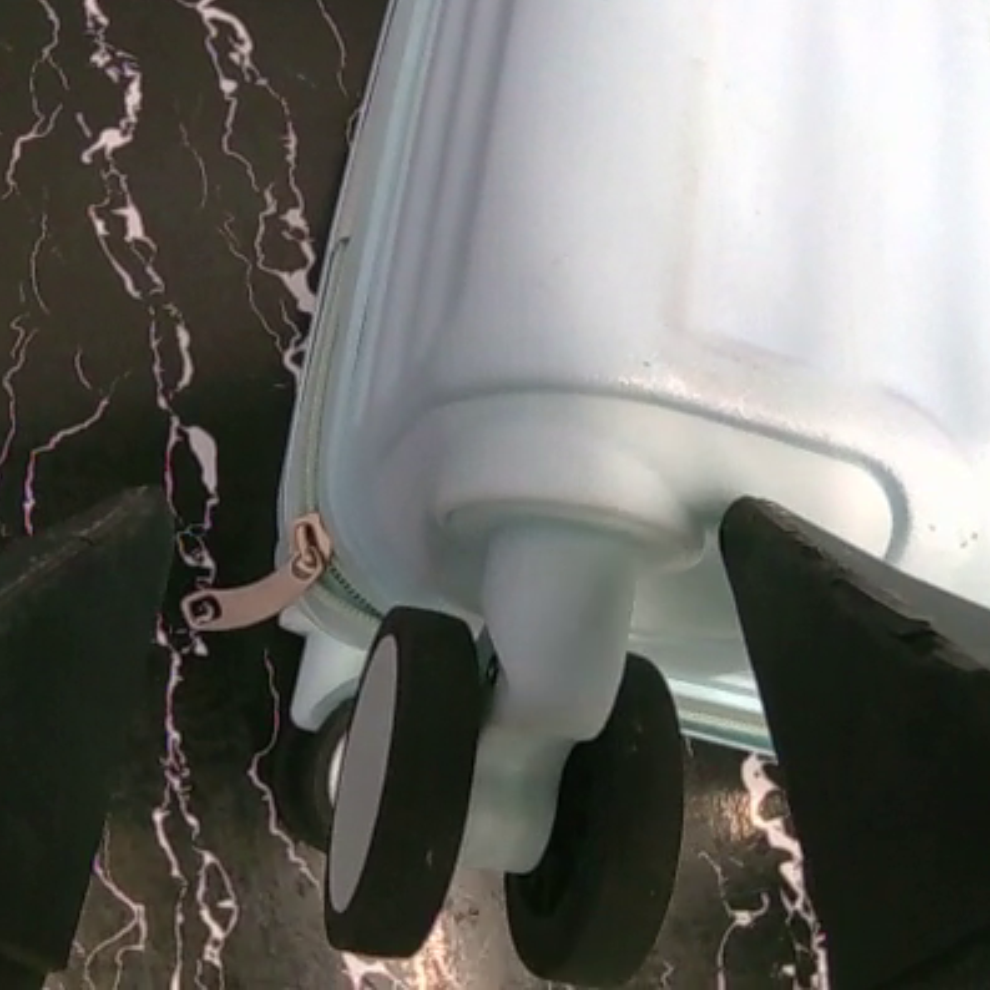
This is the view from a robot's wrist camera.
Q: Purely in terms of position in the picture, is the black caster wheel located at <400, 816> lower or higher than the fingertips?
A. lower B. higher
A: A
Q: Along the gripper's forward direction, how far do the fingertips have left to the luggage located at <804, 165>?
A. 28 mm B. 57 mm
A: B
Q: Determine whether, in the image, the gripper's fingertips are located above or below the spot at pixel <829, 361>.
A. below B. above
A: A
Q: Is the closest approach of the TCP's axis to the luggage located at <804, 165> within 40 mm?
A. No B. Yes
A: A
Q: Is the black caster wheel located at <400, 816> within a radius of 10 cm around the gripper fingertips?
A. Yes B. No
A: A
